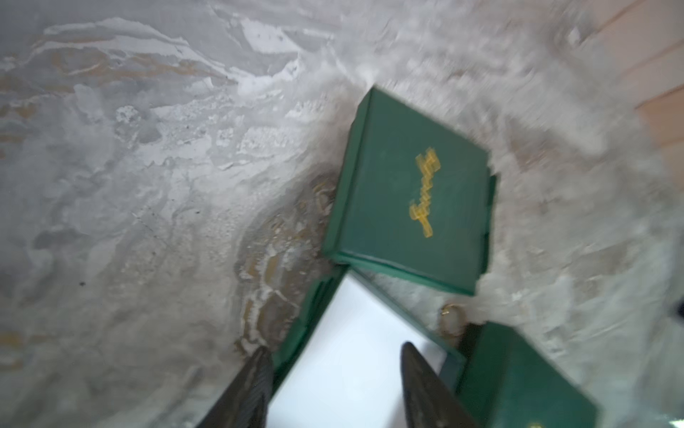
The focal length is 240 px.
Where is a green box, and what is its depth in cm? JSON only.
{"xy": [414, 170], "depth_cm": 12.4}
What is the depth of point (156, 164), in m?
0.115
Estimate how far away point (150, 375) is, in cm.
10.3
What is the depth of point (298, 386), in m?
0.122
